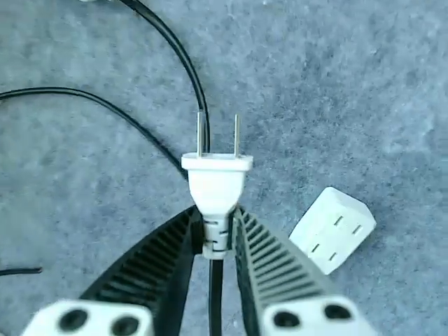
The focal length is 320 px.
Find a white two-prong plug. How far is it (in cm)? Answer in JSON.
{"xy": [217, 175], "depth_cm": 12.0}
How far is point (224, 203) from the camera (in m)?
0.123
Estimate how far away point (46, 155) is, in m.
0.204
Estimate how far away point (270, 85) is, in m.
0.178
